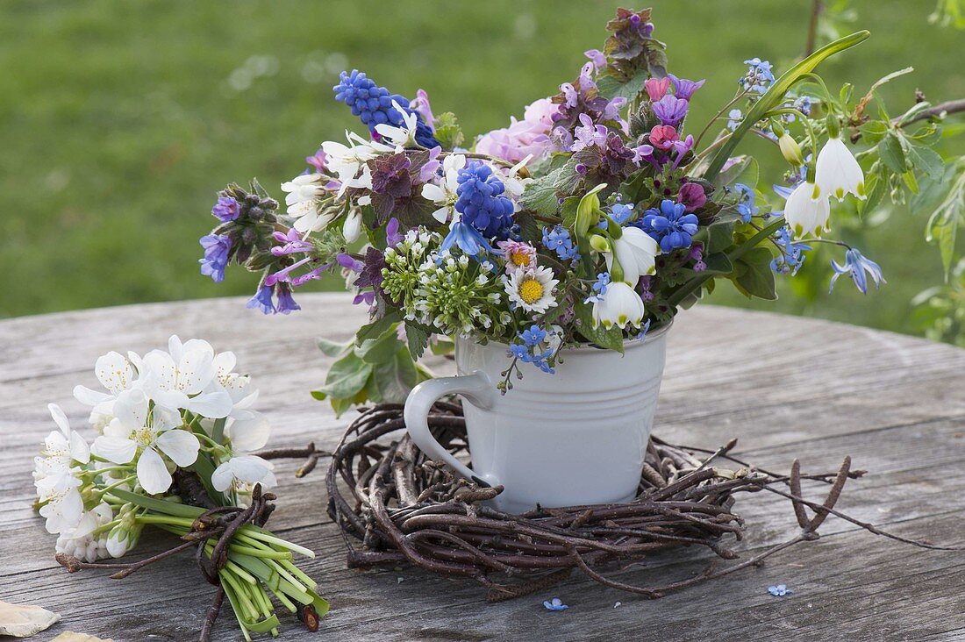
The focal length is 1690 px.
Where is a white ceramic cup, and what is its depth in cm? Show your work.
Position in the image: (550, 422)
Edges: (409, 431), (653, 416)
Apparent span = sqrt((653 - 409)**2 + (431 - 416)**2) = 244 px
True span ~ 9.6 cm
Depth = focal length * true span / apparent span = 1690 * 9.6 / 244 = 66.5 cm
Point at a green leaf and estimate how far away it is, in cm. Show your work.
Position in the image: (779, 96)
Edges: (704, 175), (866, 31)
Apparent span = sqrt((866 - 704)**2 + (175 - 31)**2) = 217 px
True span ~ 8.0 cm
Depth = focal length * true span / apparent span = 1690 * 8.0 / 217 = 62.3 cm
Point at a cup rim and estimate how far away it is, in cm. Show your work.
Position in the image: (591, 345)
Edges: (456, 342), (673, 324)
Apparent span = sqrt((673 - 456)**2 + (342 - 324)**2) = 218 px
True span ~ 8.4 cm
Depth = focal length * true span / apparent span = 1690 * 8.4 / 218 = 65.1 cm
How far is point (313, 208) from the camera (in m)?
0.647
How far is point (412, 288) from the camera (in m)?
0.622
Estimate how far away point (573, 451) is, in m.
0.669
